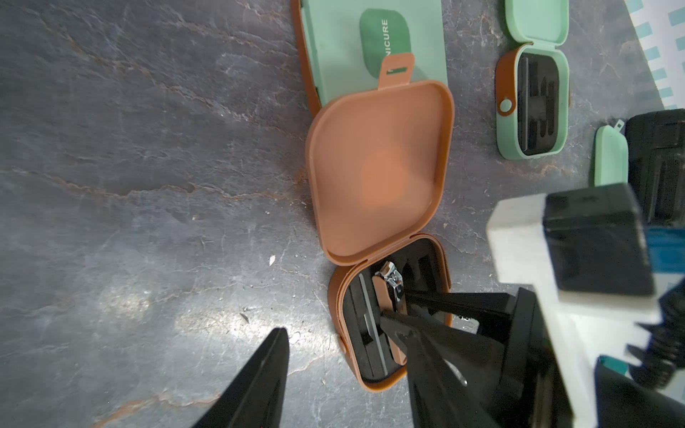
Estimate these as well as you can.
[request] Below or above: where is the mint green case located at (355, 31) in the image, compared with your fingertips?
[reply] The mint green case located at (355, 31) appears above the fingertips in the image.
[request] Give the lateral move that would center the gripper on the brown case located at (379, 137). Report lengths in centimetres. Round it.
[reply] Approximately 2 cm to the right.
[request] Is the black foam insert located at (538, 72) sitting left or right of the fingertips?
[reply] Hmm, right.
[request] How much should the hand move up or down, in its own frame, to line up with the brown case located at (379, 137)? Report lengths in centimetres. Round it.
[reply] In gripper coordinates, the vertical correction needed to align with the brown case located at (379, 137) is 6 cm up.
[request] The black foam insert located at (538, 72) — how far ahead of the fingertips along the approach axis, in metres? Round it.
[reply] Still 0.24 m.
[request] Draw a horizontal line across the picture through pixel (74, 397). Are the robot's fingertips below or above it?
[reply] In the picture, the robot's fingertips are above pixel (74, 397).
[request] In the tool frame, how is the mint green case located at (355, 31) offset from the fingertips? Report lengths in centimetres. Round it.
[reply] It's 1 cm to the right, 11 cm up and 12 cm forward in the gripper's frame.
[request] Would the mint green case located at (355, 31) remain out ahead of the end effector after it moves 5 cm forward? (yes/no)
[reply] yes
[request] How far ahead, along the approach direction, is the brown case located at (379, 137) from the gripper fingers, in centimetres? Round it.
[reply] Roughly 9 cm.
